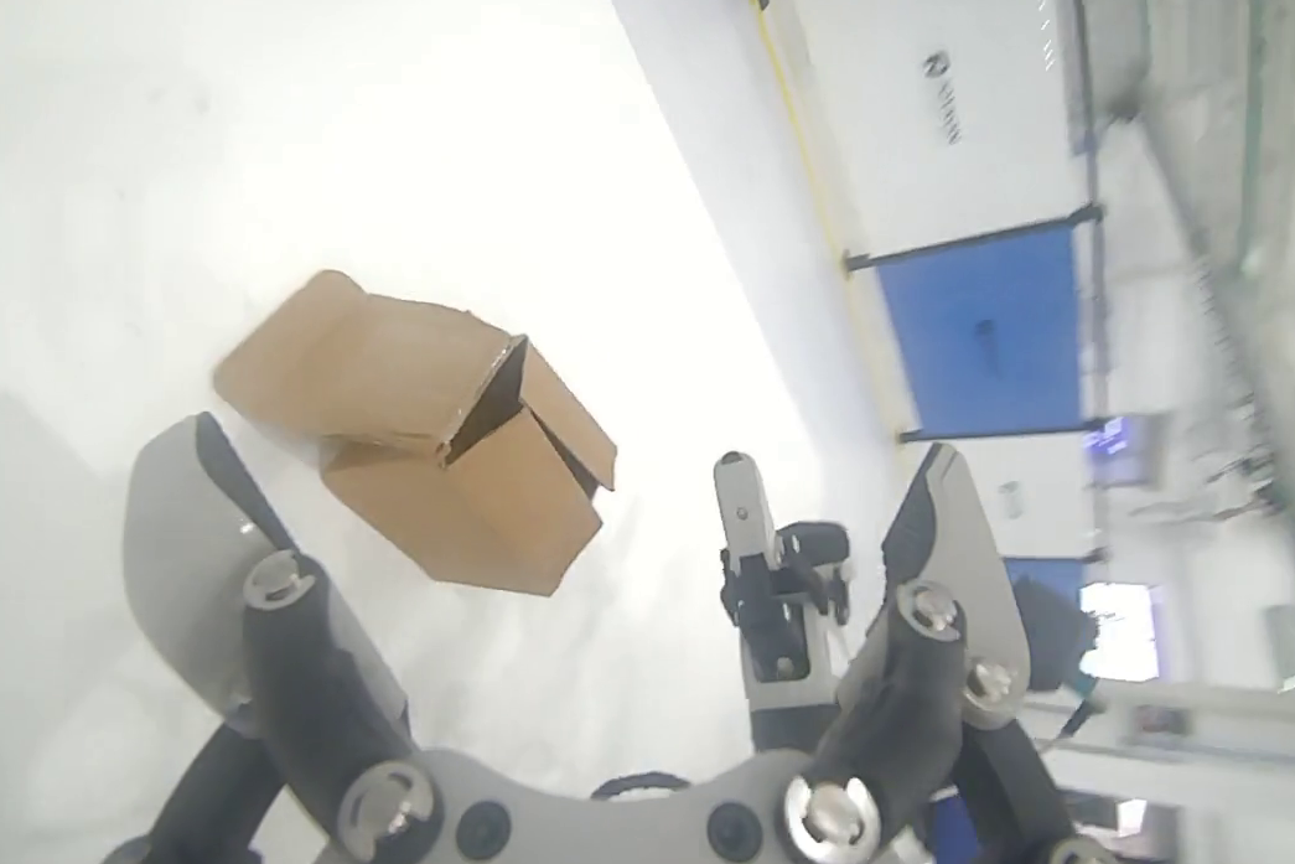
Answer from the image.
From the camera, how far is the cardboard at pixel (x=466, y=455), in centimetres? 22
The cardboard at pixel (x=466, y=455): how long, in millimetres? 164
